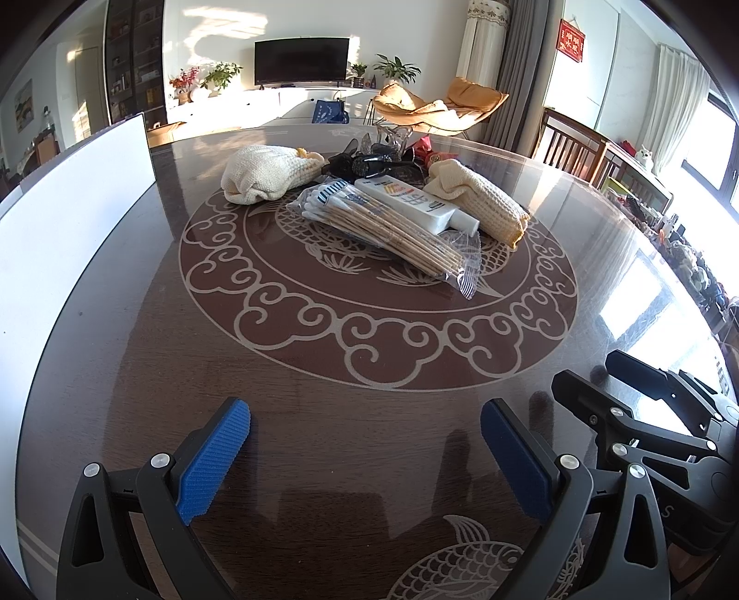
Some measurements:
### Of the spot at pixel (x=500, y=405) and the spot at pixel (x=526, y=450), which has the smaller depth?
the spot at pixel (x=526, y=450)

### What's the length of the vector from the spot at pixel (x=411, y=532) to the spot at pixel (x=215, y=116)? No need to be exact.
roughly 118 inches

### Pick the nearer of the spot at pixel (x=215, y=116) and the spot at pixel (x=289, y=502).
the spot at pixel (x=289, y=502)

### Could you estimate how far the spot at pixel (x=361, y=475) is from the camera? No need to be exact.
roughly 4 inches

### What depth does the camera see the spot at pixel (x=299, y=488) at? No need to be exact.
roughly 4 inches

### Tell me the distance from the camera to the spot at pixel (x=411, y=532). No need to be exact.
roughly 3 inches

